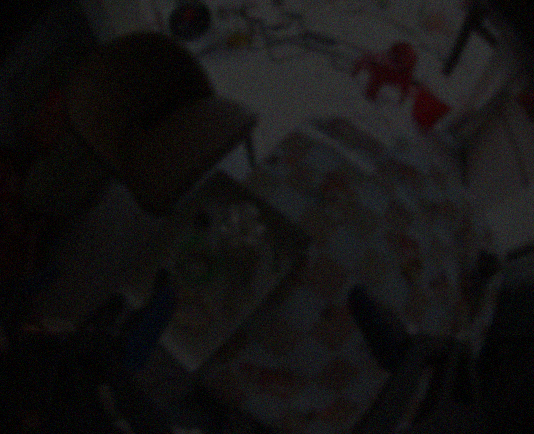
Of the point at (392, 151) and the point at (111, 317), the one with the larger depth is the point at (392, 151).
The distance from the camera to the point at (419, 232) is 33.3 cm.
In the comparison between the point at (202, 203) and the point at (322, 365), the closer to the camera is the point at (322, 365).
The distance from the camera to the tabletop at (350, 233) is 34.2 cm.
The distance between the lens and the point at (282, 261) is 32.7 cm.
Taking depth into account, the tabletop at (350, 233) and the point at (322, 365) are 23.5 cm apart.
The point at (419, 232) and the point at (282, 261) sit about 29.6 cm from each other.
